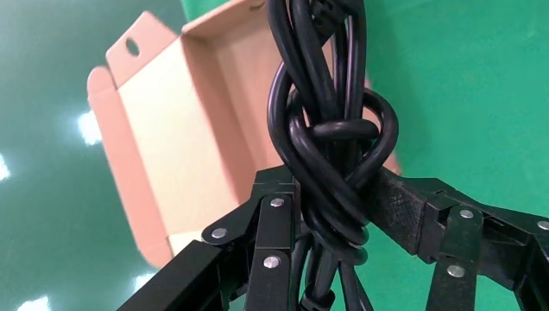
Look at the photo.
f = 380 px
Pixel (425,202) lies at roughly 12.4 cm from the camera.
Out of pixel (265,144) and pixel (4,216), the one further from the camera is pixel (4,216).
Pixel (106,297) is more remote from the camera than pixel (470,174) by 21.0 cm.
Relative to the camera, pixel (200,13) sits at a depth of 46.3 cm.
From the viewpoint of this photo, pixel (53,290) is 62.9 cm away.
